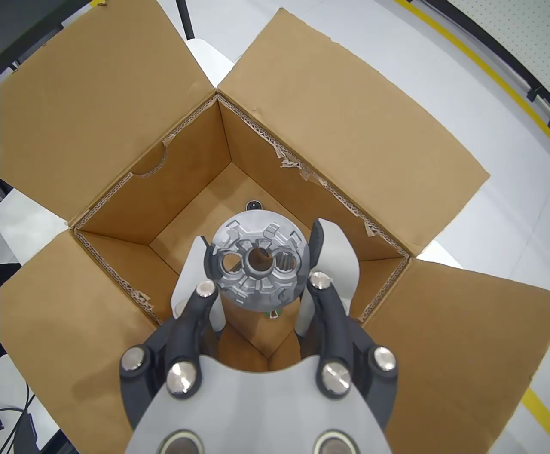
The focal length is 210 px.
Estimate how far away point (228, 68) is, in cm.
43.6
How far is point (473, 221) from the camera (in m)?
1.071
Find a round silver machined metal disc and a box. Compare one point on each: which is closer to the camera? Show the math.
Round silver machined metal disc: at (264, 238), depth ≈ 10.3 cm
Box: at (119, 136), depth ≈ 20.6 cm
Comparison: 10.3 < 20.6
Closer: round silver machined metal disc
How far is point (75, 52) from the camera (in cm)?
16.1
